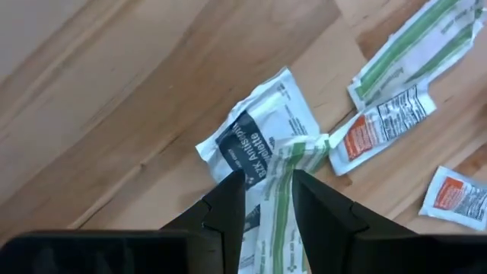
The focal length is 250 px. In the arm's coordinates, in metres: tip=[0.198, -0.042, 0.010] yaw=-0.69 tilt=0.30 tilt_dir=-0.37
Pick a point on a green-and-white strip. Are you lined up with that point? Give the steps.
Green-and-white strip: at (278, 189)
Going straight down, the gripper lands at: (265, 179)
Offset right in the picture ≈ 0.007 m
Offset up in the picture ≈ -0.007 m
Picture right, in the arm's axes = (cos(yaw), sin(yaw)) = (cos(-0.69), sin(-0.69)) = (0.771, -0.637)
Picture up, in the arm's axes = (-sin(yaw), cos(yaw)) = (0.637, 0.771)
Move = offset right · picture right + offset up · picture up = 0.007 · (0.771, -0.637) + (-0.007) · (0.637, 0.771) = (0.001, -0.010) m
New position = tip + move = (0.198, -0.042) + (0.001, -0.010) = (0.199, -0.052) m
Length of the move = √(0.001² + (-0.010)²) = 0.010 m
Lined up (within 0.02 m)? 0.010 < 0.02, so yes
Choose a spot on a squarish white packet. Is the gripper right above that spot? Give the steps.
Squarish white packet: at (259, 137)
Going straight down, the gripper lands at: (265, 179)
Offset right in the picture ≈ -0.003 m
Offset up in the picture ≈ 0.019 m
Picture right, in the arm's axes = (cos(yaw), sin(yaw)) = (cos(-0.69), sin(-0.69)) = (0.771, -0.637)
Picture up, in the arm's axes = (-sin(yaw), cos(yaw)) = (0.637, 0.771)
Move = offset right · picture right + offset up · picture up = -0.003 · (0.771, -0.637) + 0.019 · (0.637, 0.771) = (0.010, 0.017) m
New position = tip + move = (0.198, -0.042) + (0.010, 0.017) = (0.208, -0.025) m
Length of the move = √(0.010² + 0.017²) = 0.01972 m
Lined up (within 0.02 m)? 0.01972 < 0.02, so yes
